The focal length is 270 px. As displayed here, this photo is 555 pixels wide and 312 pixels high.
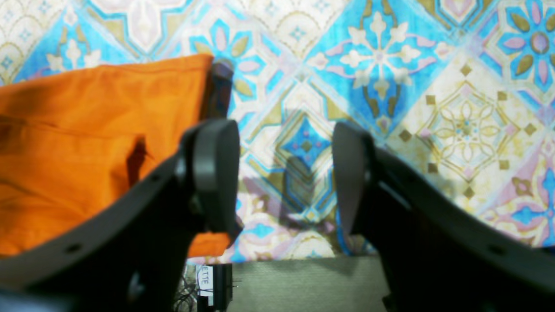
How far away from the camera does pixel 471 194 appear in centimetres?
19.9

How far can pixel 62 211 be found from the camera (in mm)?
203

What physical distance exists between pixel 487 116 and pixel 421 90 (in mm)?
52

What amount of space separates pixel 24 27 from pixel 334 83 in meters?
0.260

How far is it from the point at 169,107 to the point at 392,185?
0.151m

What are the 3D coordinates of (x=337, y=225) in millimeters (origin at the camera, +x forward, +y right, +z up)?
(207, 46, -54)

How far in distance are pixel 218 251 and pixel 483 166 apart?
0.684ft

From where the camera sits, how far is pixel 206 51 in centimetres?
20.9

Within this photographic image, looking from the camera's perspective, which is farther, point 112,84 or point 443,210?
point 112,84

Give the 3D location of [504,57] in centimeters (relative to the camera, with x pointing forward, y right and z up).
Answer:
(19.5, 16.8, 7.3)

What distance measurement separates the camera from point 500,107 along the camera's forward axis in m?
0.196

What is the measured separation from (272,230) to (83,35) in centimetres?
21.6

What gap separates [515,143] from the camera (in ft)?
0.644

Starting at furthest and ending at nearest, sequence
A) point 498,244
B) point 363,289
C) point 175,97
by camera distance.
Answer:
1. point 363,289
2. point 175,97
3. point 498,244

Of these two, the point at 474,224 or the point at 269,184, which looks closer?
the point at 474,224

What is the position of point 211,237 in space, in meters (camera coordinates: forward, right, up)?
(0.203, -0.050, -0.062)

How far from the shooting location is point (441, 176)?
0.657ft

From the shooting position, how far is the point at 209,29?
0.682 feet

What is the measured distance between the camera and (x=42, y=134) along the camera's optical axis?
0.676ft

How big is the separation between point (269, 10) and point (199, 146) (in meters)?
0.163

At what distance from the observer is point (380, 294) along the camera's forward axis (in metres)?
0.912

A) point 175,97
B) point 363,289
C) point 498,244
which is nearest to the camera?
point 498,244

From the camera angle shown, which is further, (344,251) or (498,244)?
(344,251)
